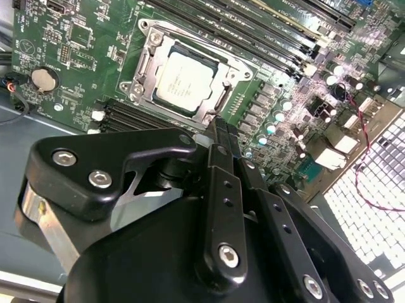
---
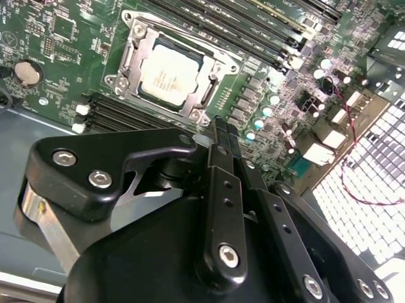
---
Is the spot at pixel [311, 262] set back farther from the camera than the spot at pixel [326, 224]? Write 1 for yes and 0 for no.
0
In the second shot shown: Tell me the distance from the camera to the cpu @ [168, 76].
21.1 centimetres
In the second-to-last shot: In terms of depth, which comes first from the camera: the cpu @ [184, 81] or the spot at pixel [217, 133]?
The spot at pixel [217, 133]
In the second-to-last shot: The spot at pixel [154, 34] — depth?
19.7 centimetres
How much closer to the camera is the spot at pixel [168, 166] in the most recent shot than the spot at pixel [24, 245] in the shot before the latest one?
3.4 centimetres
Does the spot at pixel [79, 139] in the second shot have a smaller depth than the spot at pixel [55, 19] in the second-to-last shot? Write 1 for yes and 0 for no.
1
